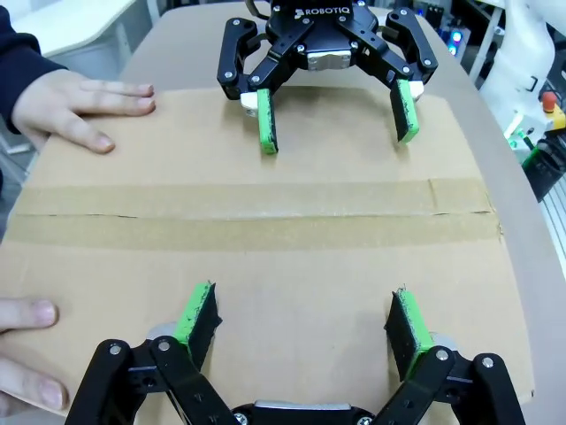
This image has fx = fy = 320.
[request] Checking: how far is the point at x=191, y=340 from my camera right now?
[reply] I'd estimate 0.106 meters.
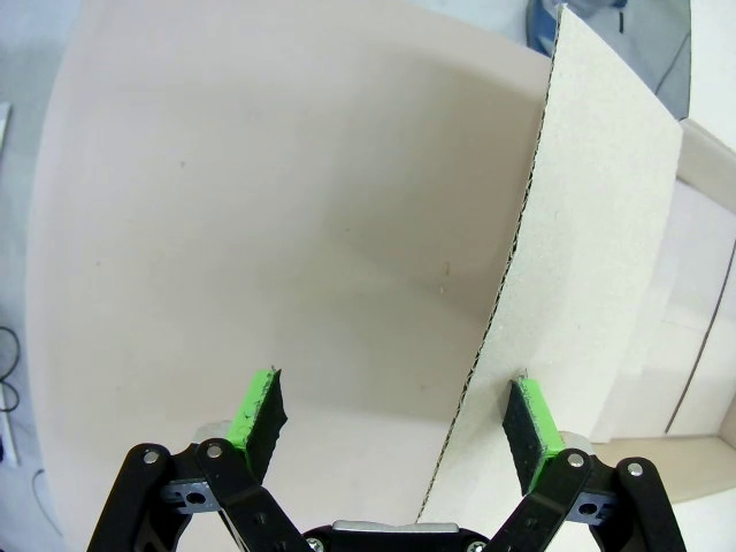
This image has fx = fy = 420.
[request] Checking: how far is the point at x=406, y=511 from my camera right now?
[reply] I'd estimate 0.331 meters.
